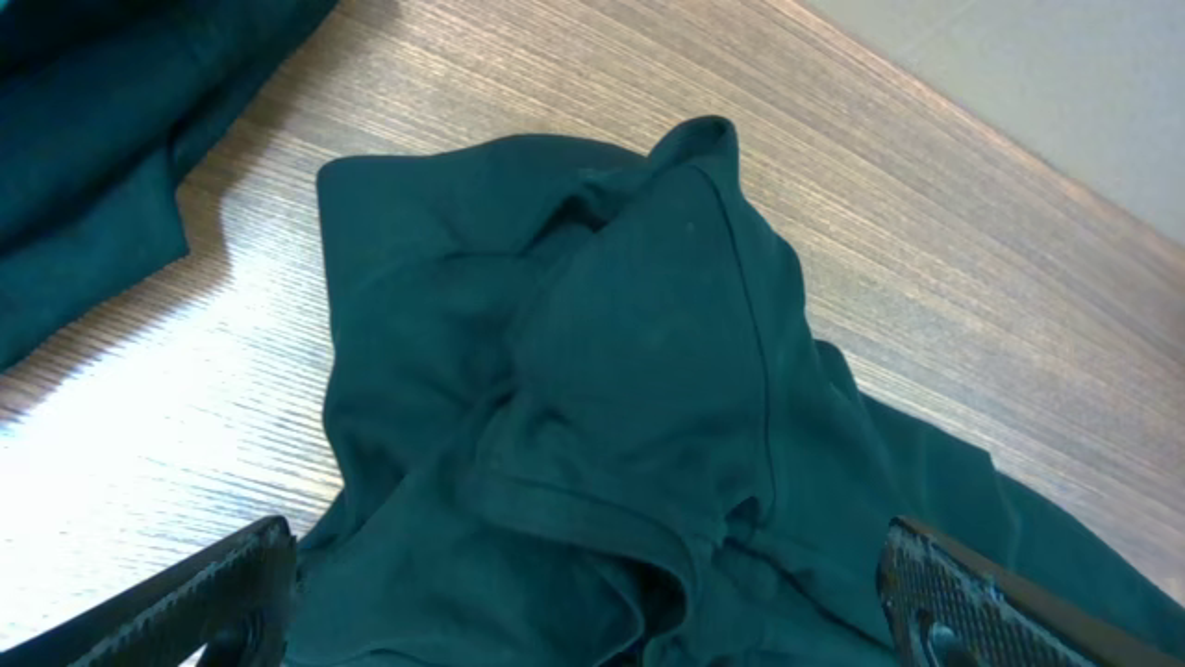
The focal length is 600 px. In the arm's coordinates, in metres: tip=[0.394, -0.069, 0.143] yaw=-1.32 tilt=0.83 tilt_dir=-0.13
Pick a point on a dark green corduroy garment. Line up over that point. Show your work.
Dark green corduroy garment: pixel (521, 247)
Where the gripper would land: (439, 529)
Error right in the image ≈ 0.020 m
Error up in the image ≈ 0.111 m
Image right, in the arm's axes = (cos(yaw), sin(yaw)) = (cos(-1.32), sin(-1.32)) = (0.248, -0.969)
Image up, in the arm's axes = (-sin(yaw), cos(yaw)) = (0.969, 0.248)
Move = error right · image right + error up · image up = 0.020 · (0.248, -0.969) + 0.111 · (0.969, 0.248) = (0.113, 0.008) m
New position = tip + move = (0.394, -0.069) + (0.113, 0.008) = (0.507, -0.061) m
Distance to move = √(0.113² + 0.008²) = 0.113 m
Lined up before the move (within 0.02 m)? 0.113 ≥ 0.02, so no
